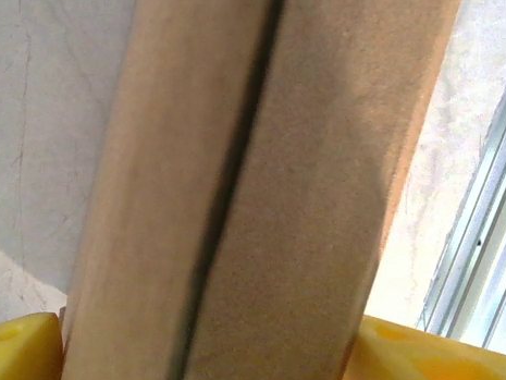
- up-down alignment to the box at pixel x=262, y=184, tool frame: 4.3 cm up
